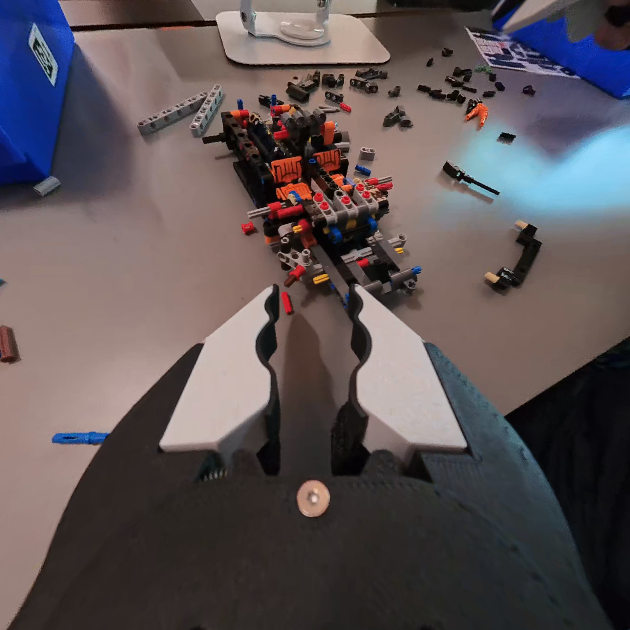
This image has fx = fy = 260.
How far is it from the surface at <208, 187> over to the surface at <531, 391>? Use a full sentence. The real-world distance between the surface at <208, 187> and the surface at <531, 391> is approximately 11.0 inches.
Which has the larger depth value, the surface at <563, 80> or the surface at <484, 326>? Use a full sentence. In this photo, of the surface at <563, 80> and the surface at <484, 326>, the more distant one is the surface at <563, 80>.
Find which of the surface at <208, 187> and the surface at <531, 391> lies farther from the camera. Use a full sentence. Of the surface at <208, 187> and the surface at <531, 391>, the more remote from the camera is the surface at <208, 187>.
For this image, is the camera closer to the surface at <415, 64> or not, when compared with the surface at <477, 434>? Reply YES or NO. NO.
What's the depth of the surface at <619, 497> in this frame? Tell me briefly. The depth of the surface at <619, 497> is 5.7 inches.
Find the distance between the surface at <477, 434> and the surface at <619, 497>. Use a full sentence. The actual distance between the surface at <477, 434> and the surface at <619, 497> is close to 6.6 inches.
